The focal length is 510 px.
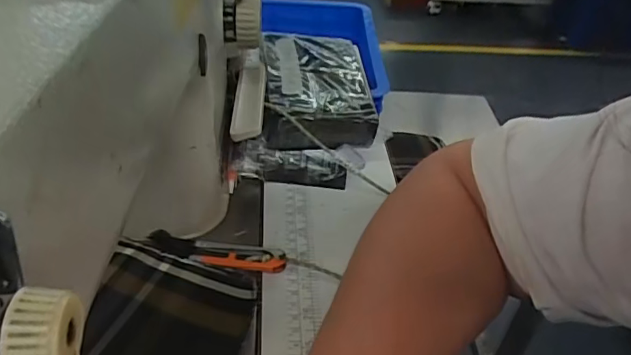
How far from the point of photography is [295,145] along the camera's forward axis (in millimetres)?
423

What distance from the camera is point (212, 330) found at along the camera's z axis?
12.76 inches

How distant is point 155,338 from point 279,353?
7.7cm

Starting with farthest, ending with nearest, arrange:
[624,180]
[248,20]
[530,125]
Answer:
[248,20] → [530,125] → [624,180]

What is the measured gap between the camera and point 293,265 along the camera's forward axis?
370mm

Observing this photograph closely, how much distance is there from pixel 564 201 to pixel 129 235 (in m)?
0.290

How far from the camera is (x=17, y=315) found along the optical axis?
3.19 inches

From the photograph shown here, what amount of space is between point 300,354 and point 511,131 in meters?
0.197

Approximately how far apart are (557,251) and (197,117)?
0.758 feet

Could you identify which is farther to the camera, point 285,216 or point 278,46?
point 278,46

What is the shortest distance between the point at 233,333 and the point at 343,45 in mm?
289

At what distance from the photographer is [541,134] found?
0.323 m

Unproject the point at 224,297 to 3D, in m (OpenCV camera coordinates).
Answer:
(-0.060, 0.079, 0.339)

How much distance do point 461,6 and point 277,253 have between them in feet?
8.458

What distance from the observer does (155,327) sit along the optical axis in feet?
1.057

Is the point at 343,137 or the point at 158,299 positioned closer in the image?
the point at 158,299

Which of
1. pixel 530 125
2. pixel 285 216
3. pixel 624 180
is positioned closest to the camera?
pixel 624 180

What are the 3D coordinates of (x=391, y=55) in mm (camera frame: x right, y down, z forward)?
(259, -417, 1753)

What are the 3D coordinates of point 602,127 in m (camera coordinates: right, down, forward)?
(0.156, -0.027, 0.278)

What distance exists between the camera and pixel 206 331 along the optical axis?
0.323 m

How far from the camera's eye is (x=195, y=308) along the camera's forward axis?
0.333 m

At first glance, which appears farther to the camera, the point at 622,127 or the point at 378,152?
the point at 378,152

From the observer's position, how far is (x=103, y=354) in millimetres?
308
